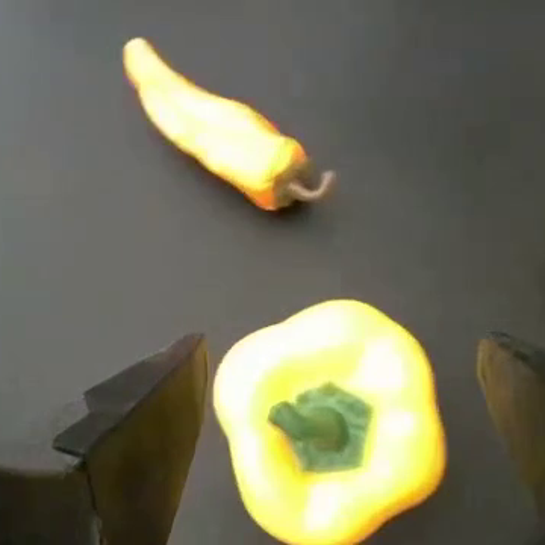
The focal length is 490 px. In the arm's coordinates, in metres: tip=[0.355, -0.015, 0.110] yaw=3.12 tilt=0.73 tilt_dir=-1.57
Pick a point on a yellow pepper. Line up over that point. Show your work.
Yellow pepper: at (327, 414)
Going straight down, the gripper lands at: (333, 391)
Offset right in the image ≈ -0.002 m
Offset up in the image ≈ -0.006 m
Image right, in the arm's axes = (cos(yaw), sin(yaw)) = (cos(3.12), sin(3.12)) = (-1.000, 0.022)
Image up, in the arm's axes = (-sin(yaw), cos(yaw)) = (-0.022, -1.000)
Move = offset right × image right + offset up × image up = -0.002 × (-1.000, 0.022) + (-0.006) × (-0.022, -1.000) = (0.002, 0.006) m
Goal = tip + move = (0.355, -0.015) + (0.002, 0.006) = (0.357, -0.009) m
Length of the move = √(0.002² + 0.006²) = 0.006 m
Lined up before the move (within 0.02 m)? 0.006 < 0.02, so yes
